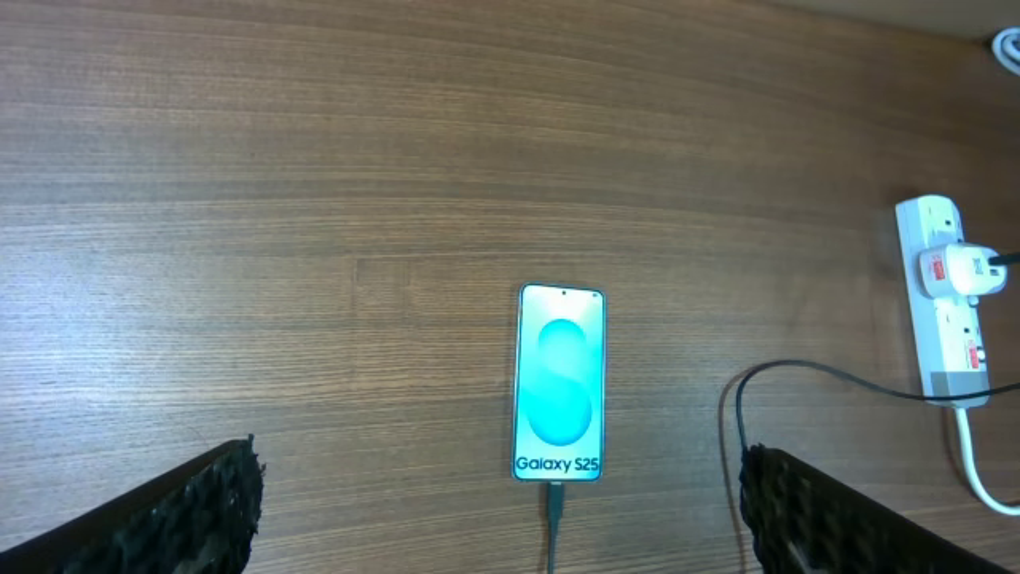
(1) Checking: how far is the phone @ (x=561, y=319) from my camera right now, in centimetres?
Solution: Depth: 40.3 cm.
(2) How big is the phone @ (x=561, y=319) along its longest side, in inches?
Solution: Probably 5.7 in.
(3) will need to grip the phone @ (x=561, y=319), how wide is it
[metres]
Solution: Something like 0.069 m.
